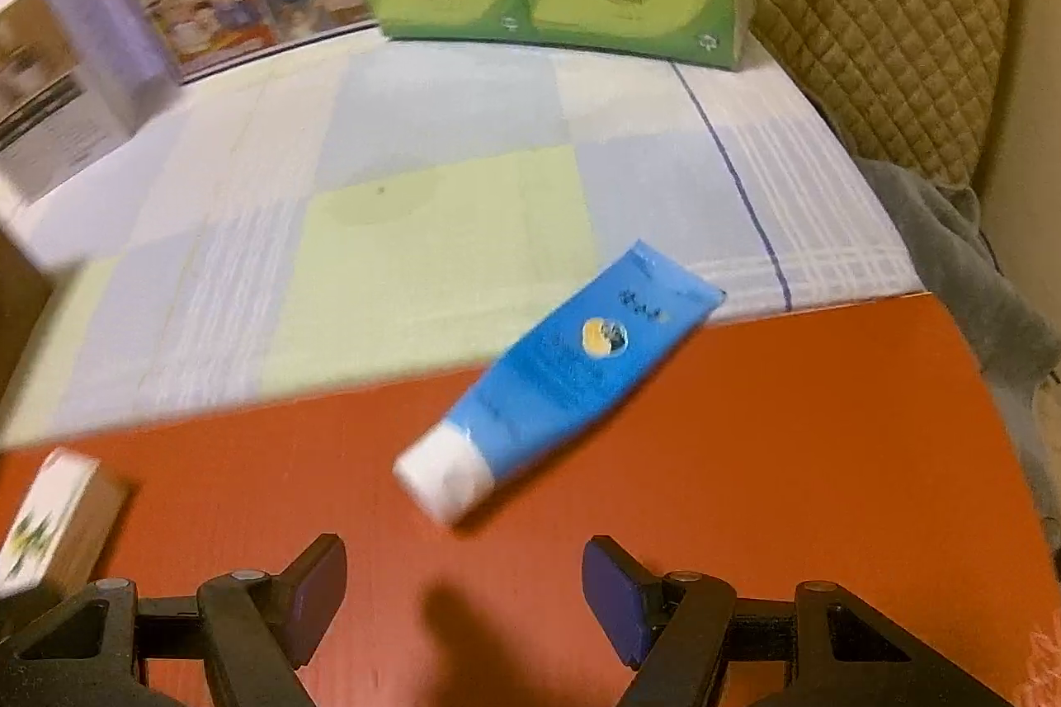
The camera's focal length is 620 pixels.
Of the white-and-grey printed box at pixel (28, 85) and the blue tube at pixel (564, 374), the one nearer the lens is the blue tube.
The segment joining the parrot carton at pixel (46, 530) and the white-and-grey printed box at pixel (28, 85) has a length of 40.4 centimetres.
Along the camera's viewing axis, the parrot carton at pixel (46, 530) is 22.0 centimetres out.
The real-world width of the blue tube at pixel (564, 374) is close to 4.3 centimetres.
